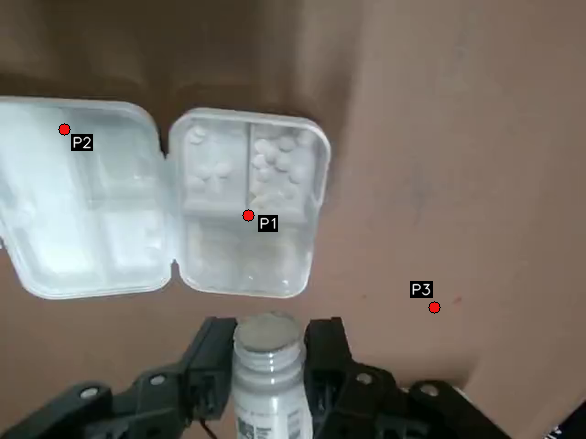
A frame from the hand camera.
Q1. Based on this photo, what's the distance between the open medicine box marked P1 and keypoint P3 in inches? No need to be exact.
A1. around 7 in

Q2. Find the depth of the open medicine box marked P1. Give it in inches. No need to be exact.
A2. around 7 in

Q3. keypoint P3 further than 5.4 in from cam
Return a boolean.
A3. true

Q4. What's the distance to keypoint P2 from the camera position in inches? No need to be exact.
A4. around 6 in

